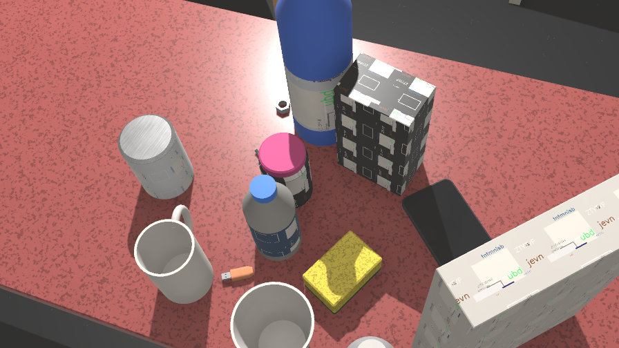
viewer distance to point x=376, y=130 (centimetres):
75.2
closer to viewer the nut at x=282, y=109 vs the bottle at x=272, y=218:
bottle
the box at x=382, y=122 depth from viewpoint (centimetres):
72.8
